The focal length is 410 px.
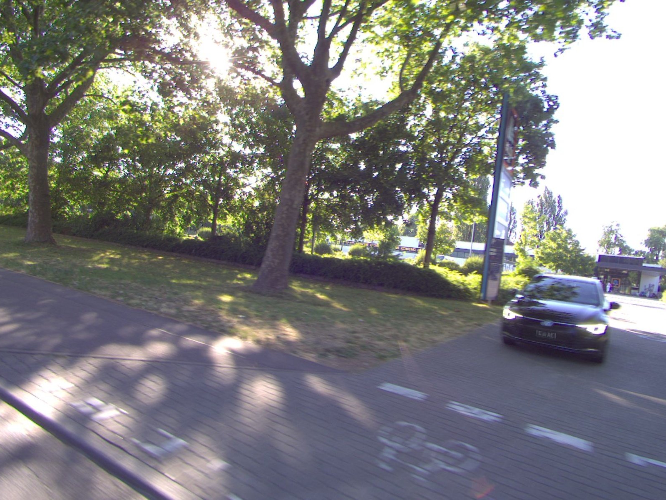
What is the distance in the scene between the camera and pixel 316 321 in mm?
7669

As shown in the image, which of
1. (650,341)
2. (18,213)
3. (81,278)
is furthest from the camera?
(18,213)

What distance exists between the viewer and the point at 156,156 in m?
20.1

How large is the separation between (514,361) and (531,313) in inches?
45.5

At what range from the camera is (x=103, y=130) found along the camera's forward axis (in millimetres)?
31144

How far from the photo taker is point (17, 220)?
115 feet

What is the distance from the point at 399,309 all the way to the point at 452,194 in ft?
30.0

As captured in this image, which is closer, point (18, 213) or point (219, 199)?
point (219, 199)

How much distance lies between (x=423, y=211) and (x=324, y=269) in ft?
21.5

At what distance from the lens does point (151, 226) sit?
106ft

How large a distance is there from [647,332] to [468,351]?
366 inches

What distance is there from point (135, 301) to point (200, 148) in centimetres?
1952

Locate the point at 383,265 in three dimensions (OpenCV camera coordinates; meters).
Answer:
(2.18, 0.65, 17.56)

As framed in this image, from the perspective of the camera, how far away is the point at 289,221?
1120 cm

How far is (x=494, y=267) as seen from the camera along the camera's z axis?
45.4 feet

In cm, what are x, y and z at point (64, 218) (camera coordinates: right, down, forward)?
(-2454, -273, 3806)

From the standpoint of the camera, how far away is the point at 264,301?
9.78 m

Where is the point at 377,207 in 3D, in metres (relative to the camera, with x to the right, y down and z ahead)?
(1.84, -1.68, 16.78)

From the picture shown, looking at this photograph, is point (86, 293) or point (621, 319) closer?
point (86, 293)

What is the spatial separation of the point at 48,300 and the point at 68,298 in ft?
1.18

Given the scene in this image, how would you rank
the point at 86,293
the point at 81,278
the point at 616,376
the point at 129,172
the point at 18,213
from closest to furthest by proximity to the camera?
the point at 616,376, the point at 86,293, the point at 81,278, the point at 129,172, the point at 18,213

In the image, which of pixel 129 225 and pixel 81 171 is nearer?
pixel 129 225

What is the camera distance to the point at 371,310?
10418 millimetres
